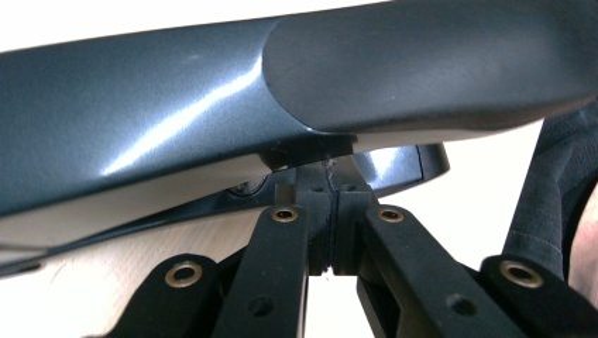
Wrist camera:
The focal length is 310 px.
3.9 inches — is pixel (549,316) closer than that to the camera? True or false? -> true
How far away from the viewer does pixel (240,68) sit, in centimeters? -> 6.7 centimeters
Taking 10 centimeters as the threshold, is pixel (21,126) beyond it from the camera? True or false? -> false
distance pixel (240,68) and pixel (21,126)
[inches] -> 1.8 inches
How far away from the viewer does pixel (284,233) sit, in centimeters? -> 6.9 centimeters
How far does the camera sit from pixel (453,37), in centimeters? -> 6.8 centimeters
